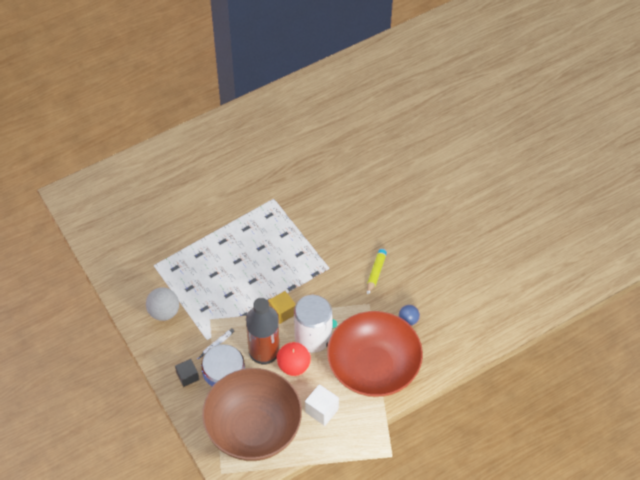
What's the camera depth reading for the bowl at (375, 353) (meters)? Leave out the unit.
2.64

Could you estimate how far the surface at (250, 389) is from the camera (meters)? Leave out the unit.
2.57

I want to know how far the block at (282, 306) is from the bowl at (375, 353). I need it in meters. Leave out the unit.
0.21

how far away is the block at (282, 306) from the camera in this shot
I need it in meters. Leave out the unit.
2.65

